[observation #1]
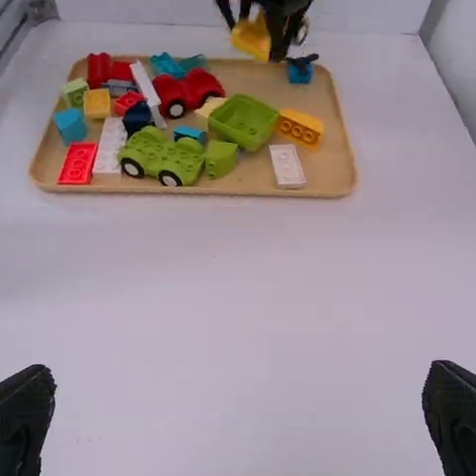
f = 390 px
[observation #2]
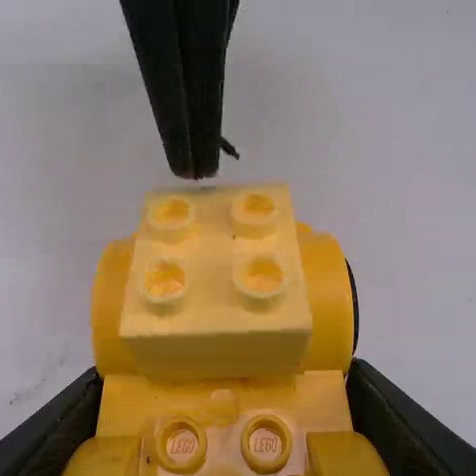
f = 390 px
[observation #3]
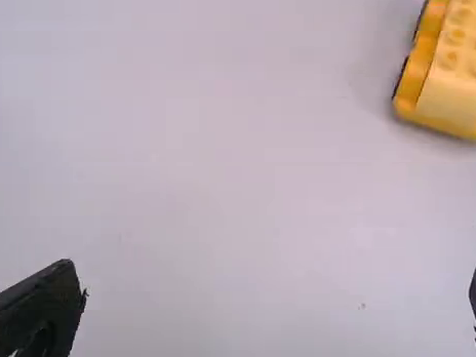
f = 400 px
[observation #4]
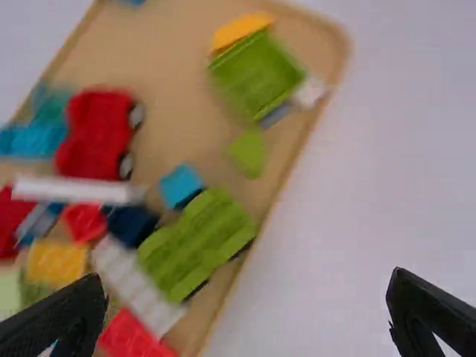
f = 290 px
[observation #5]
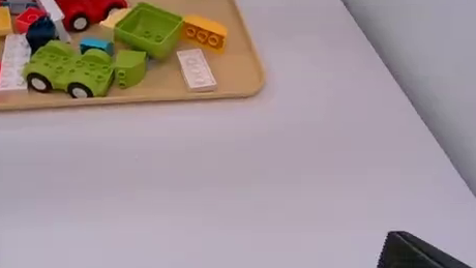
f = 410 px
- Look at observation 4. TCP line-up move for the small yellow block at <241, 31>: 0.3 cm to the left; 8.0 cm up.
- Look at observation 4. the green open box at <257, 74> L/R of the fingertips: Right.
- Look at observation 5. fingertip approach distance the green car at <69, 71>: 35.2 cm.
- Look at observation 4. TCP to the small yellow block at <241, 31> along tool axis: 23.0 cm.
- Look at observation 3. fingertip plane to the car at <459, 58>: 13.8 cm.
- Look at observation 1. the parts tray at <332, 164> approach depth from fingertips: 40.4 cm.
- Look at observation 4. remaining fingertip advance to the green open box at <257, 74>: 20.7 cm.
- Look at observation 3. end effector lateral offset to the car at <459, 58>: 9.8 cm to the right.
